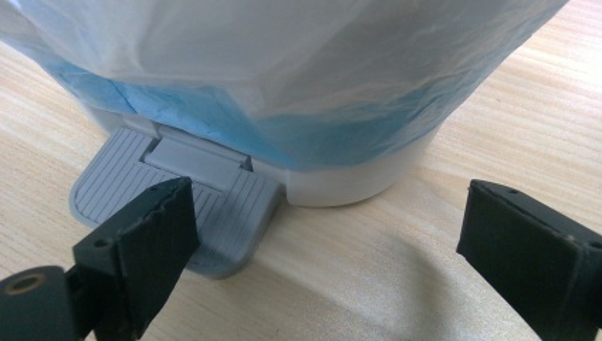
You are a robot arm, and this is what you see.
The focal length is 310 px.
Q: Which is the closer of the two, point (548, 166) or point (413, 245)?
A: Point (413, 245)
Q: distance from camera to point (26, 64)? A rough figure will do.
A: Approximately 16 centimeters
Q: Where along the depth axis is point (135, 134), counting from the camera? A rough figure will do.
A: Approximately 10 centimeters
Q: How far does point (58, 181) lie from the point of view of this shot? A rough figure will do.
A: Approximately 12 centimeters
